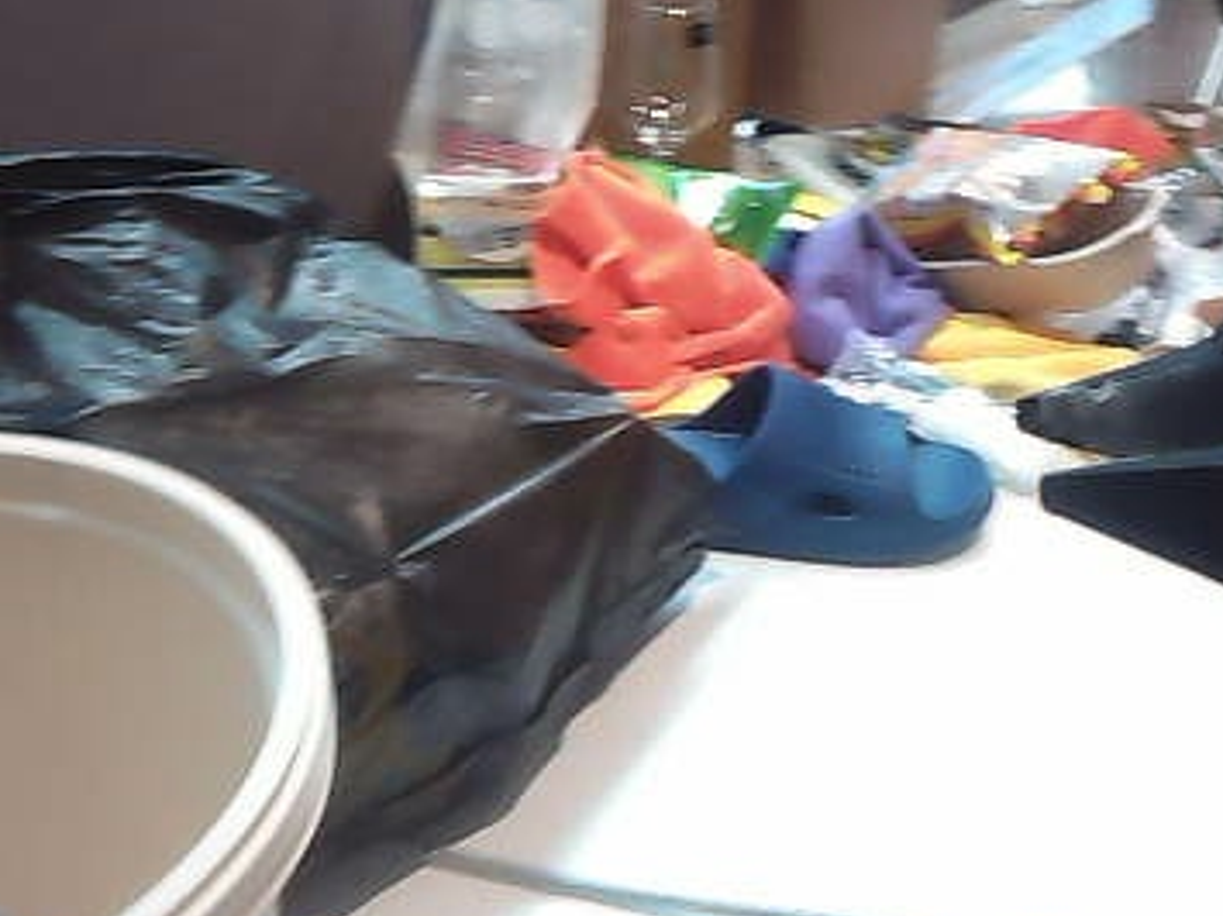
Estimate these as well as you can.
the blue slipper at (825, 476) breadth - 9.6 cm
